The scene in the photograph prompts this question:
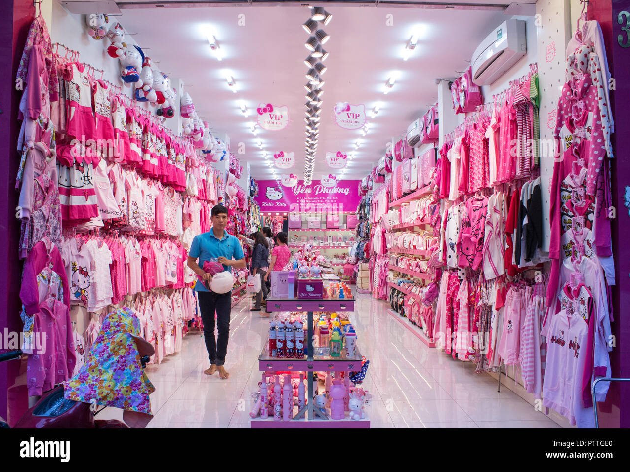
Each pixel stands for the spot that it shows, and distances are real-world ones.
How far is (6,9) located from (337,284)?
9.62 feet

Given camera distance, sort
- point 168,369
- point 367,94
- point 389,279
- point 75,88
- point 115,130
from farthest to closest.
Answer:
point 389,279, point 367,94, point 168,369, point 115,130, point 75,88

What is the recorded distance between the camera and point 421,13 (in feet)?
13.8

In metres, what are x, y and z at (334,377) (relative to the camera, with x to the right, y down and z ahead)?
(0.14, 1.06, 3.05)

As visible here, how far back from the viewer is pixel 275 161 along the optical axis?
9.27 metres

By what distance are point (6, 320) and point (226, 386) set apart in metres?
1.94

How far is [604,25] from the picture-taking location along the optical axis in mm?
2621

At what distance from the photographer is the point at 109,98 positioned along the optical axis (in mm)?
3791

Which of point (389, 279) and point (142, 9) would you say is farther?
point (389, 279)

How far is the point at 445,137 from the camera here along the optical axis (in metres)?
5.74

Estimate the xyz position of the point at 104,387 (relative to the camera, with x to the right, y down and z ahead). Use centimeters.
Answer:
(-81, 58, 157)

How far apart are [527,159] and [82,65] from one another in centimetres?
384

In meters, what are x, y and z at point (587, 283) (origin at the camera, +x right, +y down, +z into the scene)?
(1.80, 0.31, 2.69)

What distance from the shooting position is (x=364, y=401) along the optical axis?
3.13 metres

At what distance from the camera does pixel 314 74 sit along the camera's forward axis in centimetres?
525

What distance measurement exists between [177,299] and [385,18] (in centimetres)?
422

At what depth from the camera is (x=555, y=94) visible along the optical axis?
10.7ft

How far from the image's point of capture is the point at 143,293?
4.65 meters

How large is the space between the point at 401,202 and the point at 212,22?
504 centimetres

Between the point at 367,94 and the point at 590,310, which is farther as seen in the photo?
the point at 367,94

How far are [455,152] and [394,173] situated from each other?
362cm
